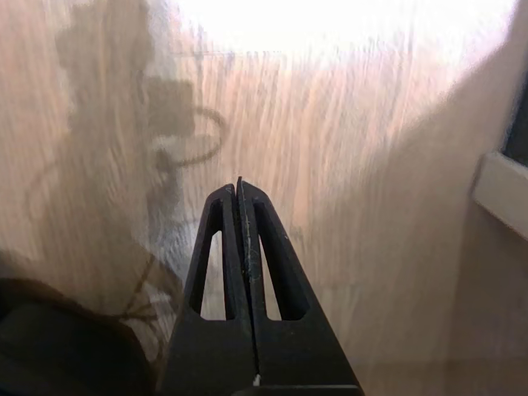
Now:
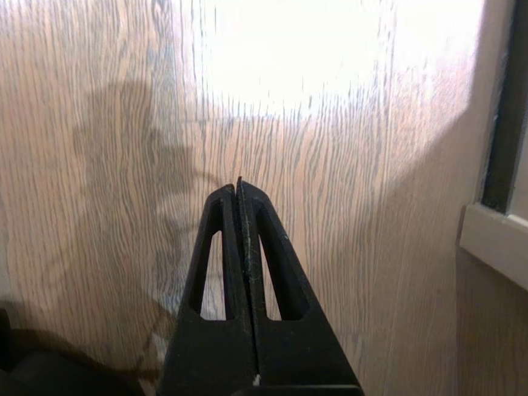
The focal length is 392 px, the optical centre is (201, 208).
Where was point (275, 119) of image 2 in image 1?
[283, 54]
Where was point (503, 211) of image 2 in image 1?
[527, 164]
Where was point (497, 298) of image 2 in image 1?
[503, 252]
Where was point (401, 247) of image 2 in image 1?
[409, 199]
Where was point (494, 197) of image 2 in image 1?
[519, 148]
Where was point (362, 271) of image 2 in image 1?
[366, 224]
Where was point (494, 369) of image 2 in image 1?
[488, 319]
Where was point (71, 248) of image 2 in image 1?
[55, 196]
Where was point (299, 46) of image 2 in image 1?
out of view
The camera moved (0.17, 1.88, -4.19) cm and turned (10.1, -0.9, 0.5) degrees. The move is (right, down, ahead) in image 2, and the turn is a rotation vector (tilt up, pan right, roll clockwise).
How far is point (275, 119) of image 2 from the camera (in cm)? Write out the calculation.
In image 1: (283, 54)
Lens distortion: small
Corrected for the turn = (283, 54) rotated by (-10.1, 0.9, -0.5) degrees = (284, 128)
Parallax in x = 284 - 275 = 9 px, too small to triangulate
Depth by eye ~ 46.7 cm
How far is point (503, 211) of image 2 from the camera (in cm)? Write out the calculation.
In image 1: (527, 164)
Lens distortion: too large to triangulate
Depth by eye ~ 44.1 cm
